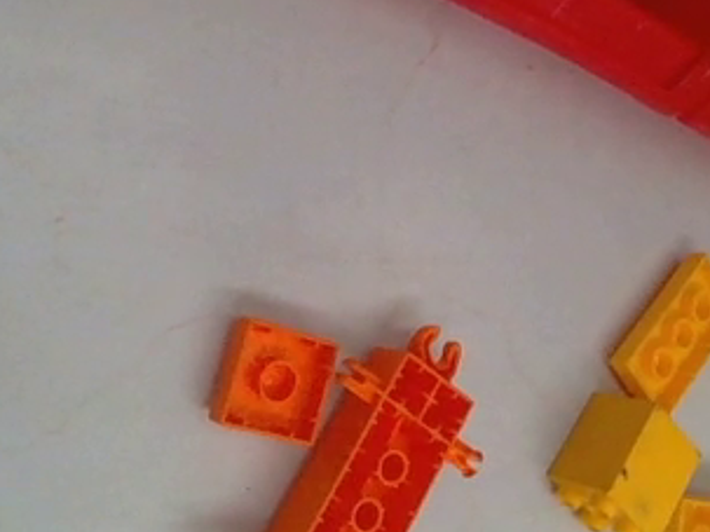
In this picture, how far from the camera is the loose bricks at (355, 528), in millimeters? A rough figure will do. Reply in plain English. Along the camera's viewing axis, the loose bricks at (355, 528) is 280 millimetres out.
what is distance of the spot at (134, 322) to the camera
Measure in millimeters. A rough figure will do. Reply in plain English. From where the picture was taken, the spot at (134, 322) is about 269 millimetres away.
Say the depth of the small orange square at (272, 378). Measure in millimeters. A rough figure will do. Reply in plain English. The depth of the small orange square at (272, 378) is 283 millimetres.
